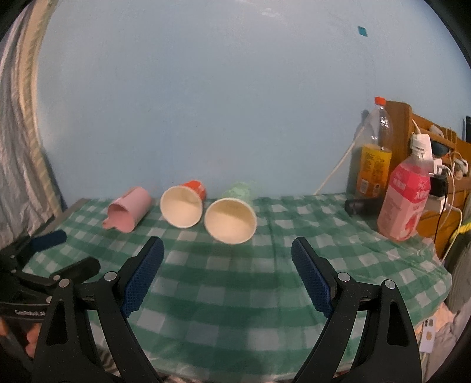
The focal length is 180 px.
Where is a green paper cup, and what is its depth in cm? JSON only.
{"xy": [231, 217], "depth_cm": 34.0}
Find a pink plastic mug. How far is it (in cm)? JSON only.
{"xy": [123, 216], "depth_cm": 36.6}
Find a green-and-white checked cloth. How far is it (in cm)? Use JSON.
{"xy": [223, 313], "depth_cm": 18.6}
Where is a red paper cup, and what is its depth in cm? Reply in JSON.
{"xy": [180, 202], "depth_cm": 37.8}
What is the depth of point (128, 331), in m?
0.040
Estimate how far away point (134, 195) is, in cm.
35.4
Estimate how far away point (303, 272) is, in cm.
8.9
